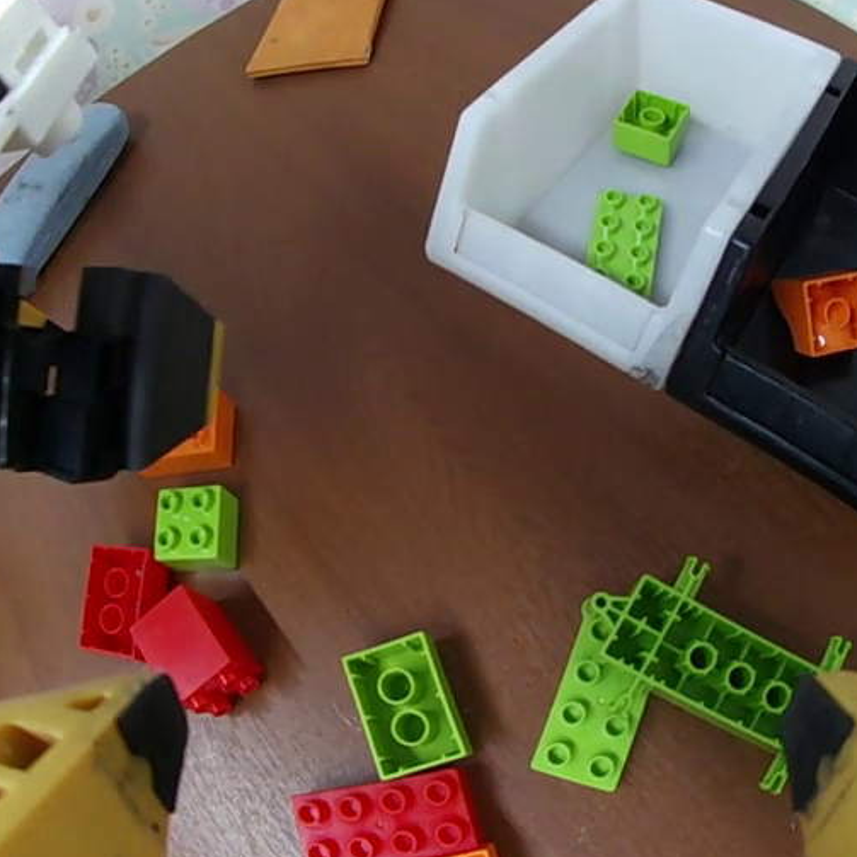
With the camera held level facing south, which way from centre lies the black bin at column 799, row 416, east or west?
West.
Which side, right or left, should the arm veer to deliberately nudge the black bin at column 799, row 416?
Right.
